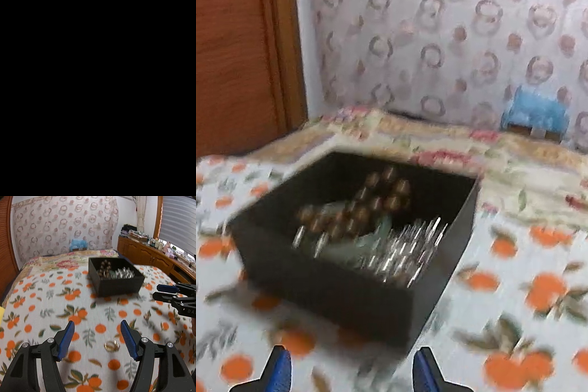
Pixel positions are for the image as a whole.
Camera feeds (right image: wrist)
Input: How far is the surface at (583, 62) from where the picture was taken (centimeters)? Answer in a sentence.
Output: In this image, the depth of the surface at (583, 62) is roughly 163 centimeters.
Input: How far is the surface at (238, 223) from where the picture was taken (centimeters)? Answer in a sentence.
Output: In this image, the depth of the surface at (238, 223) is roughly 21 centimeters.
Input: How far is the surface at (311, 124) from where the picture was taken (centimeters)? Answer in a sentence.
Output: In this image, the depth of the surface at (311, 124) is roughly 138 centimeters.
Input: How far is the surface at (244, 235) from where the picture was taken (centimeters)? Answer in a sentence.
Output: In this image, the depth of the surface at (244, 235) is roughly 19 centimeters.
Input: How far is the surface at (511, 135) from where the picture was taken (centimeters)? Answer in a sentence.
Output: In this image, the depth of the surface at (511, 135) is roughly 132 centimeters.
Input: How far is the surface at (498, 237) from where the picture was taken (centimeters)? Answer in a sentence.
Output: In this image, the depth of the surface at (498, 237) is roughly 28 centimeters.
